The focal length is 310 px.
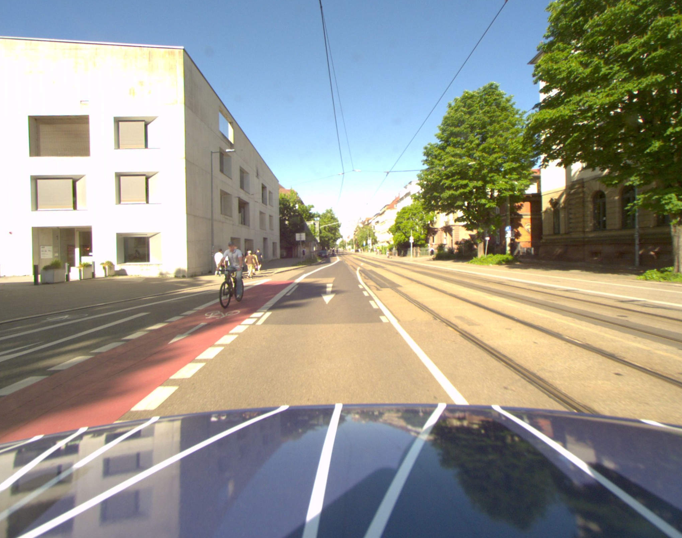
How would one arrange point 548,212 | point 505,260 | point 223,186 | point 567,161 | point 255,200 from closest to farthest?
1. point 567,161
2. point 223,186
3. point 505,260
4. point 548,212
5. point 255,200

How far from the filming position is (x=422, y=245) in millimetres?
53775

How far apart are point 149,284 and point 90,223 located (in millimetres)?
6600

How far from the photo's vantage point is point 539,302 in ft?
28.0

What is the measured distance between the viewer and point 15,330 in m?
7.25

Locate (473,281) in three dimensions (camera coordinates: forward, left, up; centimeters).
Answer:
(1378, -593, -54)

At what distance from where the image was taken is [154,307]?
32.0ft

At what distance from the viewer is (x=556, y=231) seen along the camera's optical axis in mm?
28080

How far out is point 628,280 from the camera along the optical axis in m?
13.4

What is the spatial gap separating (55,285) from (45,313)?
683 cm

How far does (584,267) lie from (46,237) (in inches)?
1367

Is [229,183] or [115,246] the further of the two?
[229,183]

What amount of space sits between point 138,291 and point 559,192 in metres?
32.1

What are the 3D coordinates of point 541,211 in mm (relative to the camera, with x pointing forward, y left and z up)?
(34623, -22842, 6643)

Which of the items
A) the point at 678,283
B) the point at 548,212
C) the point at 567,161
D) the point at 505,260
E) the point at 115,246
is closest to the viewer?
the point at 678,283

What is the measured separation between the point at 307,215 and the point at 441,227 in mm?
24079

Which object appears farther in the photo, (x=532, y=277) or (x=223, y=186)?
(x=223, y=186)

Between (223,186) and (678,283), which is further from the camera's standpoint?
(223,186)

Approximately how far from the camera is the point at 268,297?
10991mm

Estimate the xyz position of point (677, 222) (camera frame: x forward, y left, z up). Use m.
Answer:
(11.94, -13.16, 1.83)

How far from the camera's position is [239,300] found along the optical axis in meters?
9.05

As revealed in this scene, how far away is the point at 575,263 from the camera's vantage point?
22850 millimetres

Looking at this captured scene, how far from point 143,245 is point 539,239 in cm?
3923
